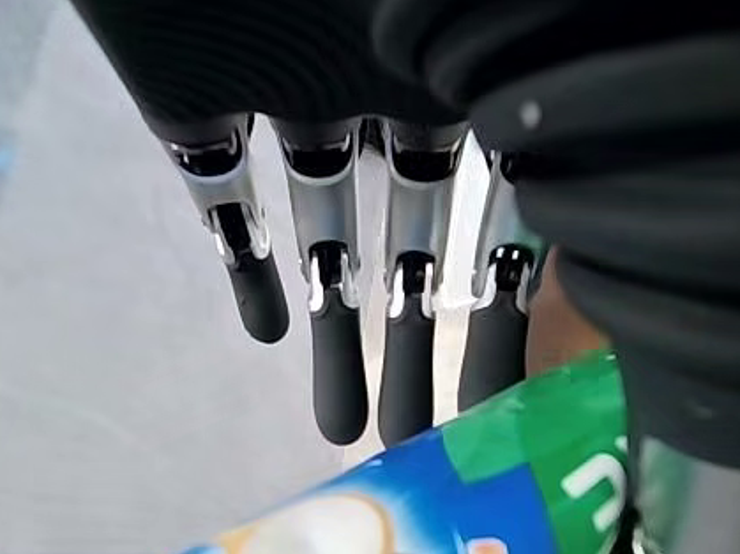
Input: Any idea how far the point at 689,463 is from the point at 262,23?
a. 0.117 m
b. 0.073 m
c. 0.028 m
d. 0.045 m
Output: b.
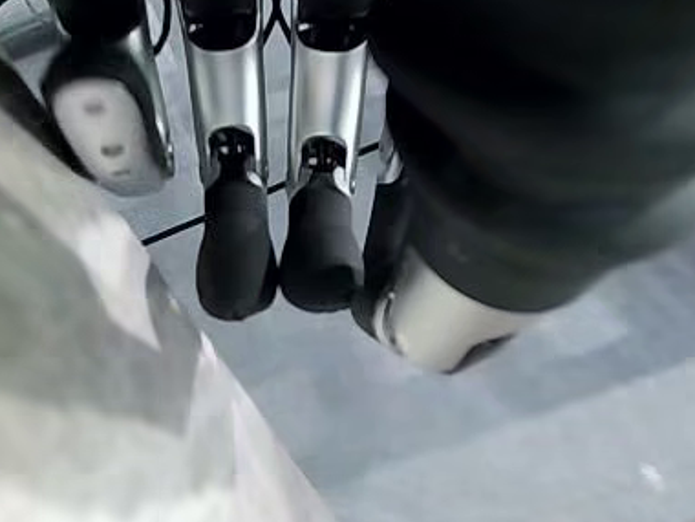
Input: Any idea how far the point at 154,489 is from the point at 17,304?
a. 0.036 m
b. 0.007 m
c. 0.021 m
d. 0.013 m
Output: a.
